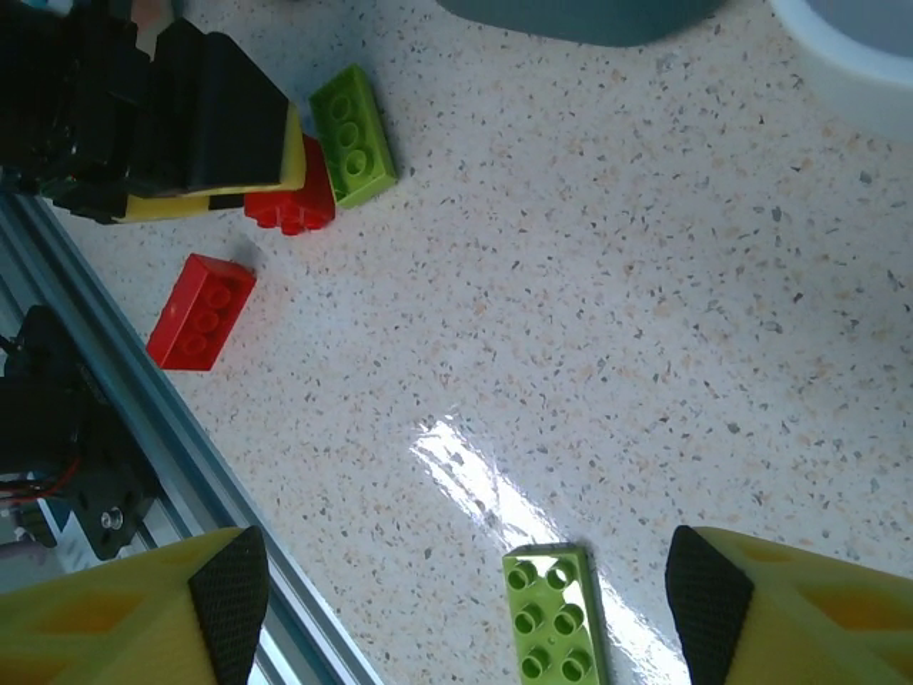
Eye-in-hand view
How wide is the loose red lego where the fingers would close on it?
1.4in
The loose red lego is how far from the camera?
11.8in
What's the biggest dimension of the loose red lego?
2.6in
